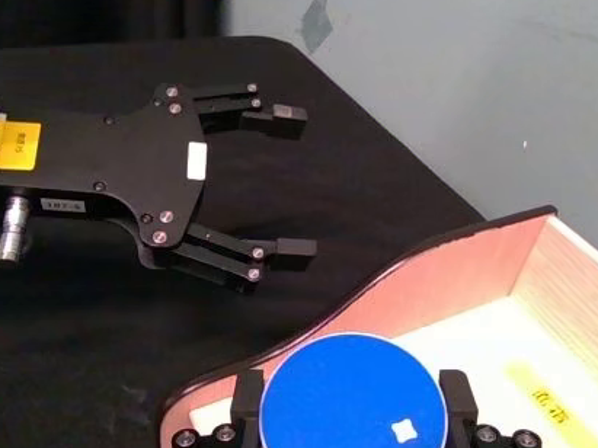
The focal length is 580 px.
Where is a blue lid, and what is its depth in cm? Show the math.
Position in the image: (352, 410)
Edge pixels: (261, 419), (445, 419)
Apparent size = 445 - 261 = 184 px
True size ≈ 4.5 cm
Depth = focal length × true size / apparent size = 580 × 4.5 / 184 = 14.2 cm
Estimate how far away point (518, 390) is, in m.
0.251
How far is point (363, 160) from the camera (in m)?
0.541
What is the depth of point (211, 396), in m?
0.219
